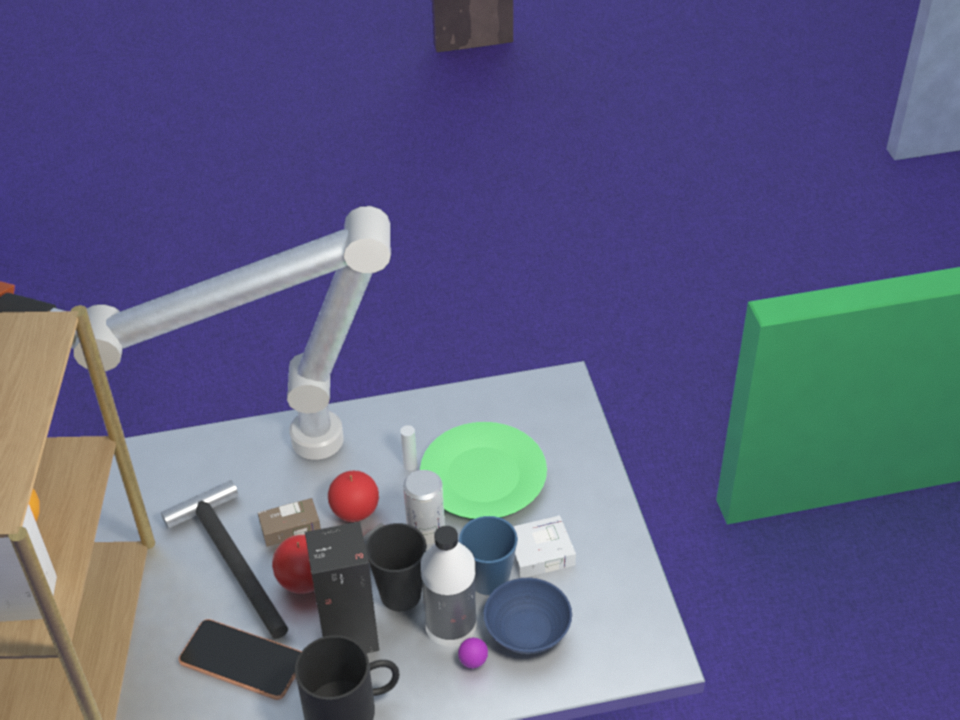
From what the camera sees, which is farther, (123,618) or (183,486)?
(183,486)

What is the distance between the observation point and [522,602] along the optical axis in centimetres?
191.5

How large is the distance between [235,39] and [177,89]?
318 millimetres

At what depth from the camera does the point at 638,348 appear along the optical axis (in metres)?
3.58

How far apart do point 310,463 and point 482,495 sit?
0.27 meters

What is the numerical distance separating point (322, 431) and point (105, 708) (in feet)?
1.66

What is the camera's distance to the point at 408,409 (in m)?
2.18

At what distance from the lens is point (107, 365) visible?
1.87 meters

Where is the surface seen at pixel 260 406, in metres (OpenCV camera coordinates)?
(-0.539, 0.114, 3.466)

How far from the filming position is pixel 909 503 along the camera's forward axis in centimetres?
321.8

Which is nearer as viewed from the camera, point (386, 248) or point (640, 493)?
point (386, 248)

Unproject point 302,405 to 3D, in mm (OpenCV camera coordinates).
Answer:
(-256, 66, 2034)

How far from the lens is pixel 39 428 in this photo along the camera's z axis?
1.55m

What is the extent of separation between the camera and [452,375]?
3.53 meters

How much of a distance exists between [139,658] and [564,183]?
2.47 metres

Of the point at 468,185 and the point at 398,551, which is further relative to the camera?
the point at 468,185

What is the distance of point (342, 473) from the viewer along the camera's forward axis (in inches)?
79.34

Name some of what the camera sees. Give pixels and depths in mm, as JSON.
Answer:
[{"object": "cylinder", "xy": [409, 447], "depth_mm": 2060}, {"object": "phone", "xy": [241, 659], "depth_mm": 1861}]
